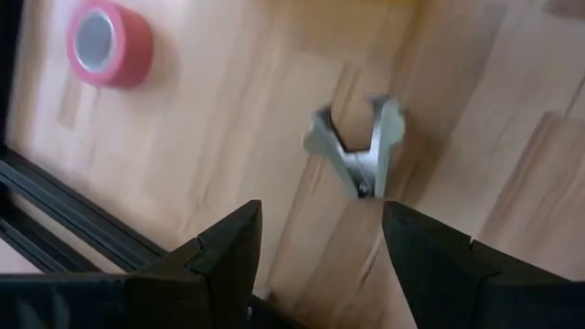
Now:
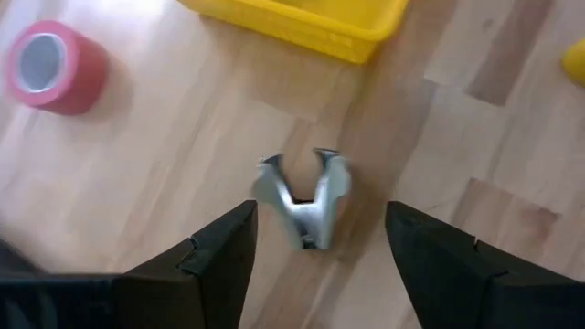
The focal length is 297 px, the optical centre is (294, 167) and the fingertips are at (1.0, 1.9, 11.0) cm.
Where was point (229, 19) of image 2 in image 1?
out of view
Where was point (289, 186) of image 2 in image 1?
[340, 137]
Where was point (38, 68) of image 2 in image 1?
[93, 47]
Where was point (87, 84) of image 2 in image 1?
[137, 56]
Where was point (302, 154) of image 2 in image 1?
[353, 101]
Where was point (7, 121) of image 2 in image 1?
[77, 98]
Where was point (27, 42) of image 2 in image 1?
[81, 21]
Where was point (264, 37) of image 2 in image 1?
out of view
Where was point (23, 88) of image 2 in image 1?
[84, 66]
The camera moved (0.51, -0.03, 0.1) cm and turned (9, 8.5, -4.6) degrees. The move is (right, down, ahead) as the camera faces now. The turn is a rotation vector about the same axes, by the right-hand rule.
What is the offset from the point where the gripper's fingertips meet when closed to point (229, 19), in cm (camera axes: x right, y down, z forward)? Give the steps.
In image 1: out of view, so can't triangulate
Estimated depth ≈ 18.8 cm
Right of the camera = (x − centre x) × depth / focal length = (229 − 294) × 18.8 / 297 = -4.1 cm
Down from the camera = (y − centre y) × depth / focal length = (19 − 167) × 18.8 / 297 = -9.4 cm
Offset = (right, down, depth) − fingertips = (-4.1, -9.4, 18.8) − (1.0, 1.9, 11.0) = (-5.1, -11.3, 7.8) cm
Would the fingertips close on that exact spot? no
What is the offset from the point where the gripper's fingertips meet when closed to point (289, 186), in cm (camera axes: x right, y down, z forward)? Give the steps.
In image 1: (340, 137)
Lens distortion: small
Without the rotation = (340, 137) rotated by (-9, -8.5, 4.6) degrees = (296, 186)
Shift in x = 296 − 289 = 7 px, too small to triangulate
Estimated depth ≈ 18.0 cm
Right of the camera = (x − centre x) × depth / focal length = (289 − 294) × 18.0 / 297 = -0.3 cm
Down from the camera = (y − centre y) × depth / focal length = (186 − 167) × 18.0 / 297 = 1.2 cm
Offset = (right, down, depth) − fingertips = (-0.3, 1.2, 18.0) − (1.0, 1.9, 11.0) = (-1.3, -0.7, 7.0) cm
Would the fingertips close on that exact spot? no
